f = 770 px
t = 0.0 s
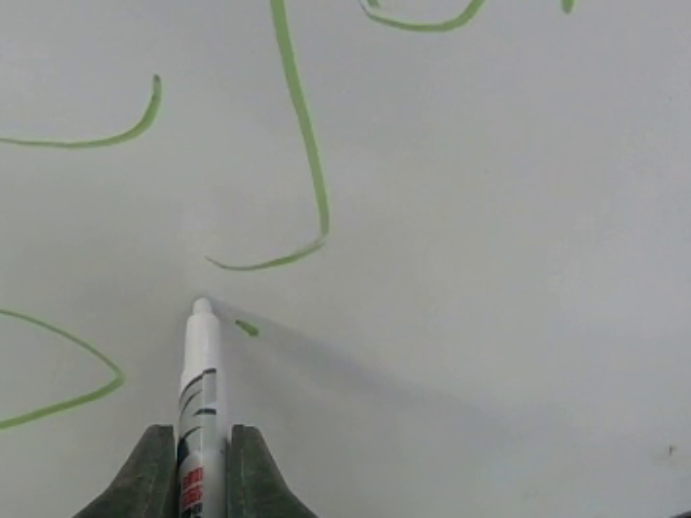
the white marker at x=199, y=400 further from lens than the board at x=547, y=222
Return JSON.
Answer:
{"answer": false}
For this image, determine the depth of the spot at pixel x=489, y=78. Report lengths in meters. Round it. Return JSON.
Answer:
{"answer_m": 0.17}
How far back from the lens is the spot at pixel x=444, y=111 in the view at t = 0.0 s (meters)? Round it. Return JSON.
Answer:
{"answer_m": 0.17}
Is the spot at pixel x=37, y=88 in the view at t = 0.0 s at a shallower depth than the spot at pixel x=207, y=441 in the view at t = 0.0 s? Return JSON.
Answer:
{"answer": false}
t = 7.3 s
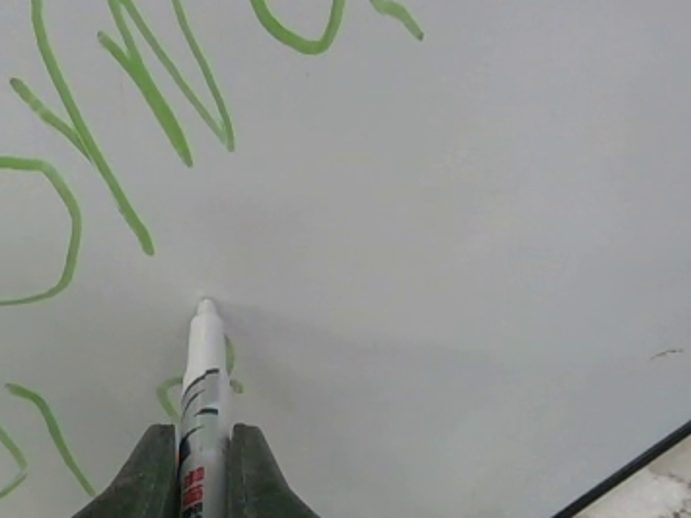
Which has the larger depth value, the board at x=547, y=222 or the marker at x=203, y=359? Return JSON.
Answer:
{"answer": "board"}
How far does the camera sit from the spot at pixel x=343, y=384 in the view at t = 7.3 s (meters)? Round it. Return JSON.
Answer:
{"answer_m": 0.21}
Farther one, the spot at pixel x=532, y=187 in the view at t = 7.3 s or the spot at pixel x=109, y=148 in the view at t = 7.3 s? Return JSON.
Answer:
{"answer": "spot at pixel x=532, y=187 in the view at t = 7.3 s"}
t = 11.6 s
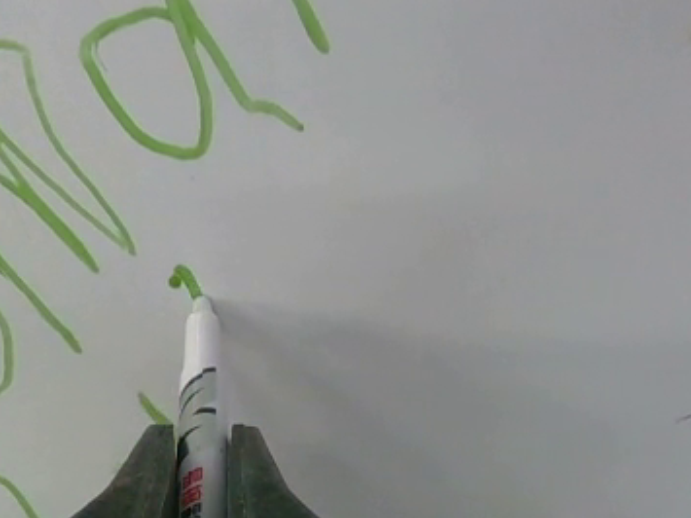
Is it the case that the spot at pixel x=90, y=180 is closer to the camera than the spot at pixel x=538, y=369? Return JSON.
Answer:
{"answer": true}
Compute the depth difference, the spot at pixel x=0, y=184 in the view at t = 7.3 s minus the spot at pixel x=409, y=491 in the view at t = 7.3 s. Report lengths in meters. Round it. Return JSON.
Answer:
{"answer_m": -0.09}
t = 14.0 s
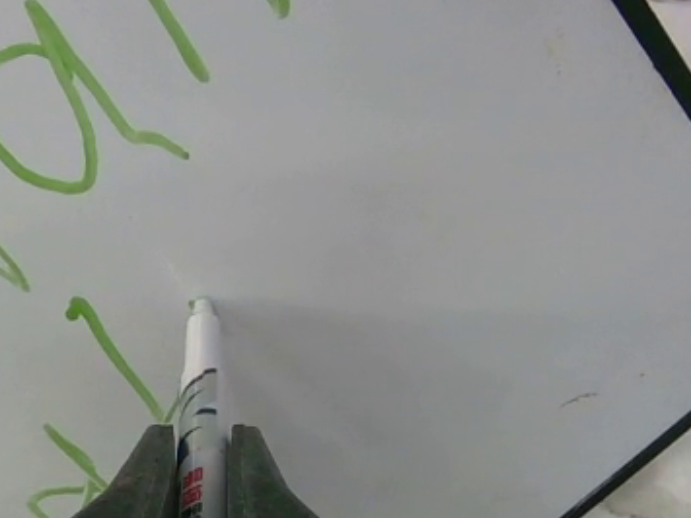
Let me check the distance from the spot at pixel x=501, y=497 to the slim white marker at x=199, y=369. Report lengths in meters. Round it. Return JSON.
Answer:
{"answer_m": 0.13}
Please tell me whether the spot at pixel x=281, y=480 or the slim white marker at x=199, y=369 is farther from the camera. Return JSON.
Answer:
{"answer": "slim white marker at x=199, y=369"}
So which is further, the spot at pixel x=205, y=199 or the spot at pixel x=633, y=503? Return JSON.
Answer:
{"answer": "spot at pixel x=633, y=503"}
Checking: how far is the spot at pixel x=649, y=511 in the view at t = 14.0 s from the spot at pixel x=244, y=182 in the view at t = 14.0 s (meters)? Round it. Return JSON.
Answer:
{"answer_m": 0.19}
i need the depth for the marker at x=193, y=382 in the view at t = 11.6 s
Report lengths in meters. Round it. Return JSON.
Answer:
{"answer_m": 0.15}
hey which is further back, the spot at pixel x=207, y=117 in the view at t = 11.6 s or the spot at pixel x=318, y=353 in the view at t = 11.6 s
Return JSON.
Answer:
{"answer": "spot at pixel x=318, y=353 in the view at t = 11.6 s"}
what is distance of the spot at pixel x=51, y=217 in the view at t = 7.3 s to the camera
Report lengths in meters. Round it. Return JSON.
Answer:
{"answer_m": 0.16}
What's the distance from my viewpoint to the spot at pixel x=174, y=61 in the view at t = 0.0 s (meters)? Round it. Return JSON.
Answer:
{"answer_m": 0.16}
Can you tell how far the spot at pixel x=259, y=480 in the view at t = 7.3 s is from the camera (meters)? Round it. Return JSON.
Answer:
{"answer_m": 0.11}
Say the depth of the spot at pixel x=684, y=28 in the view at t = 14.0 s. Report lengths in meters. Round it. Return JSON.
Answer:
{"answer_m": 0.31}
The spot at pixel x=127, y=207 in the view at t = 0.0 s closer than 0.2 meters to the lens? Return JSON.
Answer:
{"answer": true}
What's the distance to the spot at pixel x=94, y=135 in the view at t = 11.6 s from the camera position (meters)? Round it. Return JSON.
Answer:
{"answer_m": 0.17}
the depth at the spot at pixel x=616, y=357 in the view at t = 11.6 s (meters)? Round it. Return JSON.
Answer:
{"answer_m": 0.23}
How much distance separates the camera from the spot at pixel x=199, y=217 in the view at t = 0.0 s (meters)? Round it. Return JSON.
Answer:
{"answer_m": 0.17}
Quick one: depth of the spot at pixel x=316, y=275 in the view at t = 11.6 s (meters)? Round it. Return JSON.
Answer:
{"answer_m": 0.19}
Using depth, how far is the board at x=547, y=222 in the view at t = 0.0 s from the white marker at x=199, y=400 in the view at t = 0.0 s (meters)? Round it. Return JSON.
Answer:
{"answer_m": 0.10}
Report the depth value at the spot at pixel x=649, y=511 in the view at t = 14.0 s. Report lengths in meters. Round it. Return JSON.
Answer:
{"answer_m": 0.27}
